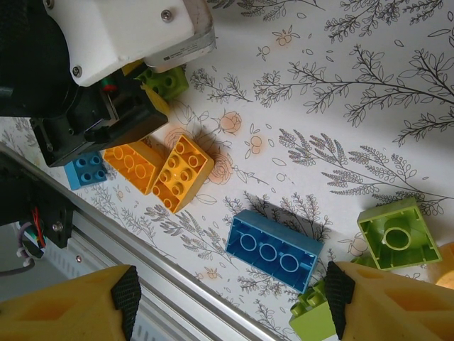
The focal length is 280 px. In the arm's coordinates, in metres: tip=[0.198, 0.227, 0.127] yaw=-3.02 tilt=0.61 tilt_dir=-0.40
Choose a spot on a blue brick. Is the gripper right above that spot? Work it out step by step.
Blue brick: at (274, 250)
Where the gripper would land: (317, 198)
Offset right in the image: about -0.025 m
Offset up in the image: about -0.037 m
Image right, in the arm's axes = (cos(yaw), sin(yaw)) = (cos(-3.02), sin(-3.02)) = (-0.993, -0.121)
Image up, in the arm's axes = (-sin(yaw), cos(yaw)) = (0.121, -0.993)
Move = offset right * image right + offset up * image up = -0.025 * (-0.993, -0.121) + (-0.037) * (0.121, -0.993) = (0.020, 0.040) m
New position = tip + move = (0.198, 0.227) + (0.020, 0.040) = (0.218, 0.267) m
Distance to move = sqrt(0.020^2 + 0.040^2) = 0.045 m
Lined up (within 0.02 m)? 0.045 >= 0.02, so no
